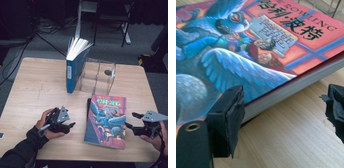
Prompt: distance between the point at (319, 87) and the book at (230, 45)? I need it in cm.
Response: The point at (319, 87) and the book at (230, 45) are 13.8 cm apart.

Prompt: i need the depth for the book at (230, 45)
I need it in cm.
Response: Relative to the camera, the book at (230, 45) sits at a depth of 15.0 cm.

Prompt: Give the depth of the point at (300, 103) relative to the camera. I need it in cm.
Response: The point at (300, 103) sits 19.9 cm from the camera.

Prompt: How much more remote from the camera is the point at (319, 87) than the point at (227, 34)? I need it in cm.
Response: The range offset of the point at (319, 87) beyond the point at (227, 34) is 5.4 cm.

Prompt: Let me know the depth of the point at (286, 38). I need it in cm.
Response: The depth of the point at (286, 38) is 14.8 cm.

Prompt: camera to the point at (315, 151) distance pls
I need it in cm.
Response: From the look of it, the point at (315, 151) is 16.3 cm from the camera.

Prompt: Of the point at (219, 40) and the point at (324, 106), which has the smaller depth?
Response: Between the point at (219, 40) and the point at (324, 106), the one more in the foreground is the point at (219, 40).

